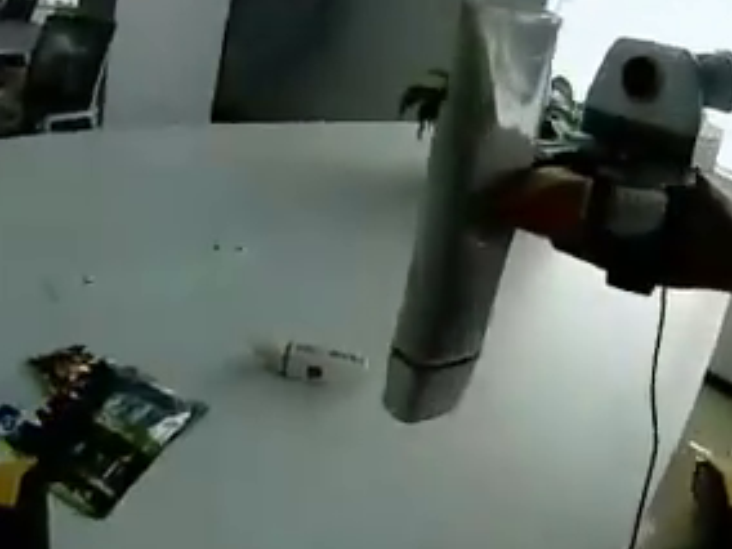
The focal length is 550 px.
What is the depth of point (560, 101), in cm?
116.5
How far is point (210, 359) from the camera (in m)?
0.512
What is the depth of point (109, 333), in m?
0.501
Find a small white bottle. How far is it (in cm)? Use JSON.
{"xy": [295, 359], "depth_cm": 51.3}
